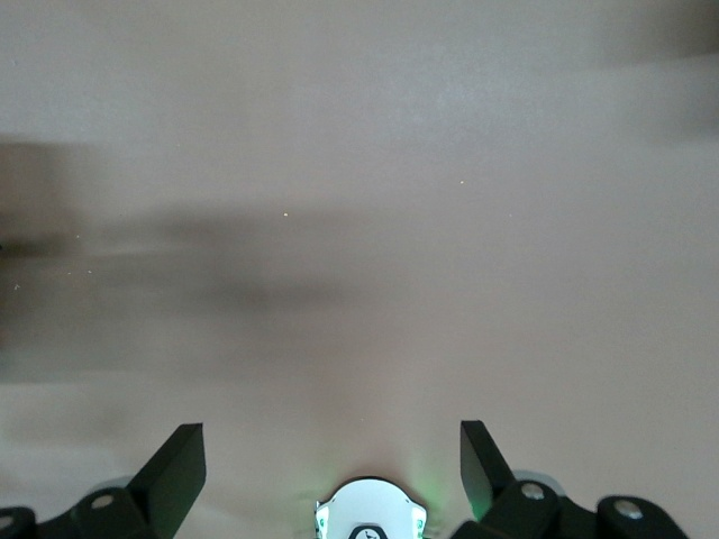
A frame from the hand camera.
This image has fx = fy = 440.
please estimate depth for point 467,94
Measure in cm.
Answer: 55.2 cm
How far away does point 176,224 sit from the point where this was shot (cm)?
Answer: 62.0 cm
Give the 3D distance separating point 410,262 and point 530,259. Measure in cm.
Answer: 16.8 cm
